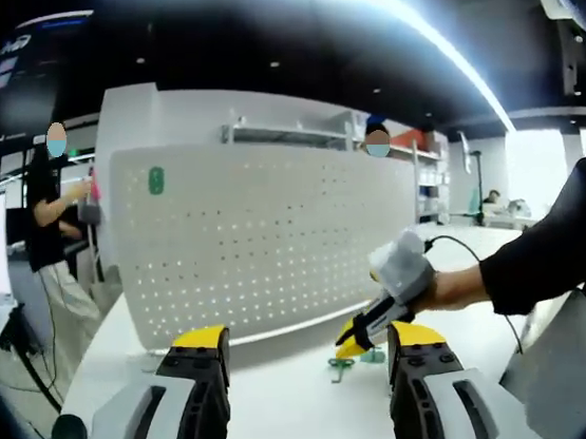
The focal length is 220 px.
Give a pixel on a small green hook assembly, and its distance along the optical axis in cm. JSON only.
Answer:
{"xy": [342, 365], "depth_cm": 30.4}

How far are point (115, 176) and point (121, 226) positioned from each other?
0.081 m

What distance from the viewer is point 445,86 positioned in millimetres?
2454

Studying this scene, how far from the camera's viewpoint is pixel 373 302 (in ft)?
1.011

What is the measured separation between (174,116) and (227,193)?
8.970 ft

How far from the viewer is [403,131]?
3.927 meters

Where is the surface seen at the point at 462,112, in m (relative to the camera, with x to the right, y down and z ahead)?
(3.367, -2.189, 3.143)

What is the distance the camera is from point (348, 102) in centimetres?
320.1

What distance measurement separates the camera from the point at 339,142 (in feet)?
9.894

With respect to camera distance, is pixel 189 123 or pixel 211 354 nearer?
pixel 211 354

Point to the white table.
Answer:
(281, 419)

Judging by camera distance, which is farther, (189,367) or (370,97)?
(370,97)

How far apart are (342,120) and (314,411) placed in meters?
3.251

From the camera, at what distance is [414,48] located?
5.892 ft

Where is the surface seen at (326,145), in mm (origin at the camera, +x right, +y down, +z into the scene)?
(486, -1093, 3137)

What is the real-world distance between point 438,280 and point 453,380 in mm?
231

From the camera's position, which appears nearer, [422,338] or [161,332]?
[422,338]

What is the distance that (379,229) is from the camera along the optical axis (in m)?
0.517

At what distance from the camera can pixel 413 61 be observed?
2058 mm
